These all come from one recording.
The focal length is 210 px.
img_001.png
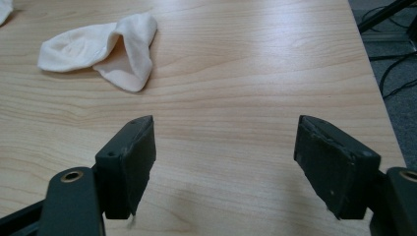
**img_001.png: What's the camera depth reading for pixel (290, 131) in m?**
The distance from the camera to pixel (290, 131) is 0.130m.

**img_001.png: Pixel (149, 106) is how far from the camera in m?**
The estimated depth of pixel (149, 106) from the camera is 0.160m.

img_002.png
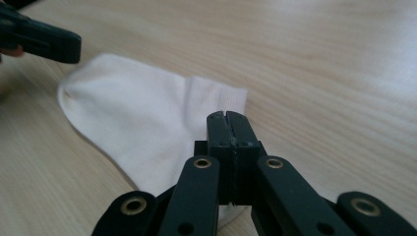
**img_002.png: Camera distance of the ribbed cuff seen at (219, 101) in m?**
The depth of the ribbed cuff seen at (219, 101) is 0.151m.

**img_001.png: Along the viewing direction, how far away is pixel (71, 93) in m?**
Judging by eye, pixel (71, 93) is 0.185m from the camera.

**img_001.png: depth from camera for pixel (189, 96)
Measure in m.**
Judging by eye, pixel (189, 96) is 0.161m from the camera.

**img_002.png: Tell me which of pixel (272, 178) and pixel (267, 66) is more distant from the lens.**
Measured from the camera, the farther of pixel (272, 178) and pixel (267, 66) is pixel (267, 66).

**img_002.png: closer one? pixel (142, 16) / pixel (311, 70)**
Of pixel (142, 16) and pixel (311, 70), the camera is closer to pixel (311, 70).

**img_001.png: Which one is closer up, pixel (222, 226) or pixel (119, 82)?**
Between pixel (222, 226) and pixel (119, 82), the one closer to the camera is pixel (222, 226).

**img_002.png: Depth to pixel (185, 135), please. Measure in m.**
The estimated depth of pixel (185, 135) from the camera is 0.131m.

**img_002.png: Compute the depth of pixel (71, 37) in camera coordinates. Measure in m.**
Along the camera's viewing axis, pixel (71, 37) is 0.178m out.

